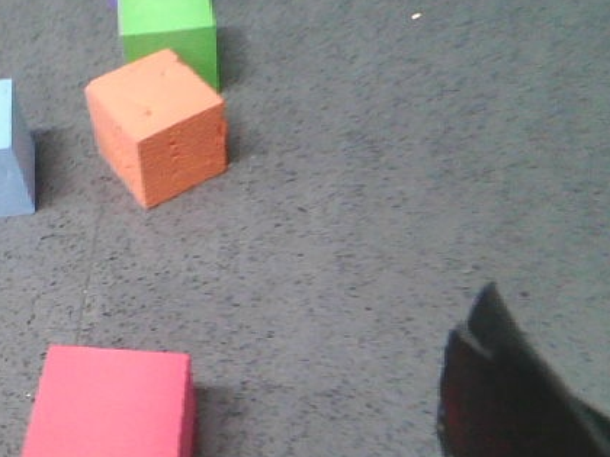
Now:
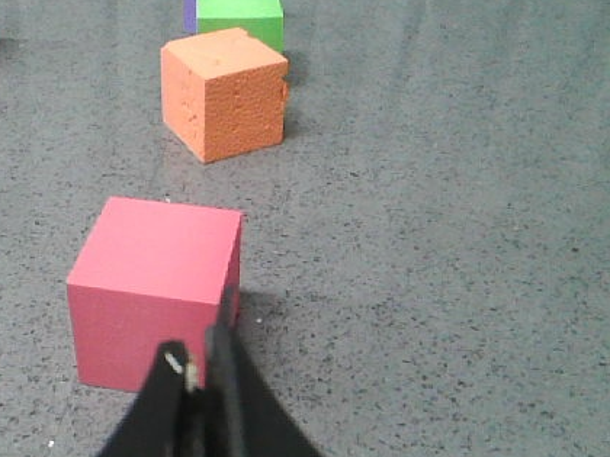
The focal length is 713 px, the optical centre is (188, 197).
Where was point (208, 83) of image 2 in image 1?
[140, 144]
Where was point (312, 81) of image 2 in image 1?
[253, 74]
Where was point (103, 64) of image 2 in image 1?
[26, 69]
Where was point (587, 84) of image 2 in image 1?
[539, 52]
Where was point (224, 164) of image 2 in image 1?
[167, 208]
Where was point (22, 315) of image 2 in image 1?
out of view
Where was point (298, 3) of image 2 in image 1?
out of view
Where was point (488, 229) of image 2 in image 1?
[439, 275]
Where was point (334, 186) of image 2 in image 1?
[283, 228]
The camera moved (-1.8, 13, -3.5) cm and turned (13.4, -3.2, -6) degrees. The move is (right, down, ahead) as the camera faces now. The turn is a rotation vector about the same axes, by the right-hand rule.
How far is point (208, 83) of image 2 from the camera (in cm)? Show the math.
Same point in image 1: (140, 144)
Lens distortion: small
Corrected for the turn = (140, 144) rotated by (-13.4, 3.2, 6) degrees = (177, 309)
Disparity in y = 309 - 83 = 226 px
Pixels from centre = 309 - 197 = 112 px
Depth = (focal length * move down - pixels from centre * move ahead) / disparity = (713 * 13 - 112 * (-3.5)) / 226 = (9269 - (-392)) / 226 = 9661 / 226 = 42.7 cm
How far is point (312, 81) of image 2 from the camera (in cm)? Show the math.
Same point in image 1: (253, 74)
Lens distortion: small
Corrected for the turn = (253, 74) rotated by (-13.4, 3.2, 6) degrees = (296, 251)
Disparity in y = 251 - 81 = 170 px
Pixels from centre = 251 - 197 = 54 px
Depth = (focal length * move down - pixels from centre * move ahead) / disparity = (713 * 13 - 54 * (-3.5)) / 170 = (9269 - (-189)) / 170 = 9458 / 170 = 55.6 cm
